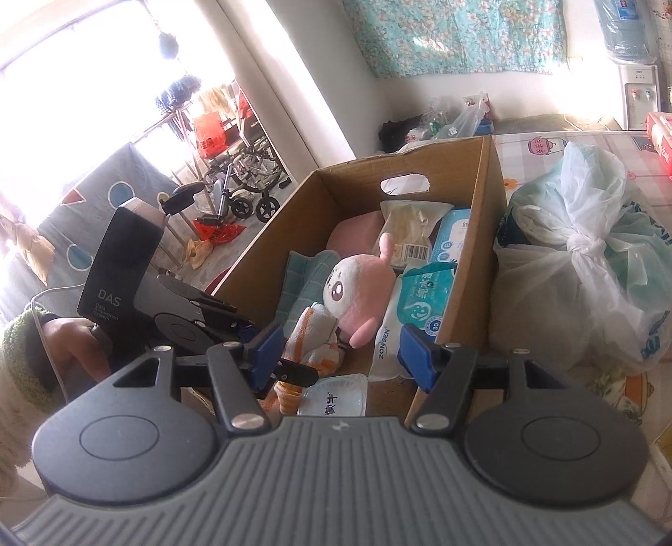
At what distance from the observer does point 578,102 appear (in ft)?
4.069

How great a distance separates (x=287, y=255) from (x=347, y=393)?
24.8 cm

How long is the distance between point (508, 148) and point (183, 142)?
2.501 metres

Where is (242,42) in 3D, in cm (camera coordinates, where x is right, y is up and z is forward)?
(-53.3, 115.5, 136.6)

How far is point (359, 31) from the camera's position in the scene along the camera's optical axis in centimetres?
158.4

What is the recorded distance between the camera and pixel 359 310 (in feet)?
1.044

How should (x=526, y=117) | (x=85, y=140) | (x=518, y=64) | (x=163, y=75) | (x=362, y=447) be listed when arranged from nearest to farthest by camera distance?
1. (x=362, y=447)
2. (x=518, y=64)
3. (x=526, y=117)
4. (x=85, y=140)
5. (x=163, y=75)

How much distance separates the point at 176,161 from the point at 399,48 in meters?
1.945

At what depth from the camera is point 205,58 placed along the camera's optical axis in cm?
216.6

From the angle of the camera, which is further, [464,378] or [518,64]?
[518,64]

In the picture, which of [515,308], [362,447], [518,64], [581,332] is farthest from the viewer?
[518,64]

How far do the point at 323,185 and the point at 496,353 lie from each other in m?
0.375

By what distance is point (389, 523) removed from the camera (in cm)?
3.3

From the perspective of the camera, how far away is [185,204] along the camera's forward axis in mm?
1947

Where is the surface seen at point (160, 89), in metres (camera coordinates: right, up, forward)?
(-1.372, 1.264, 1.867)

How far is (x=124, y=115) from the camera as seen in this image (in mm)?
1986

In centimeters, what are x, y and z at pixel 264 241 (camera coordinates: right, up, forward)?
(-10.4, 1.9, 42.3)

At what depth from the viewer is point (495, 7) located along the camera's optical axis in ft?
3.656

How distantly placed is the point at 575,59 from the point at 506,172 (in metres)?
1.475

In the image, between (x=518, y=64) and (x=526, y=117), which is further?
(x=526, y=117)

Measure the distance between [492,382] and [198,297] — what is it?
247mm

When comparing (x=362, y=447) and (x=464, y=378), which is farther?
(x=464, y=378)

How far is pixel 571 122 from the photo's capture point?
1268mm
